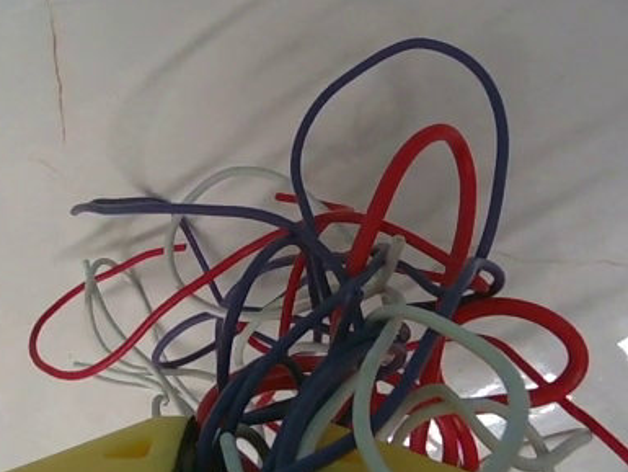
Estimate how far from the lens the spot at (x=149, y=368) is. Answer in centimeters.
17.9

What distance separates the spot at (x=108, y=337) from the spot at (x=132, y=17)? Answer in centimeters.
8.9

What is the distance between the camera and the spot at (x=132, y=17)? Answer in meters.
0.158

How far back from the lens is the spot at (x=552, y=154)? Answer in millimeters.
147

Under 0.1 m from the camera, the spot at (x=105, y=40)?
Nope.

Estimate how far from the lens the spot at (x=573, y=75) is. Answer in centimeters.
14.3

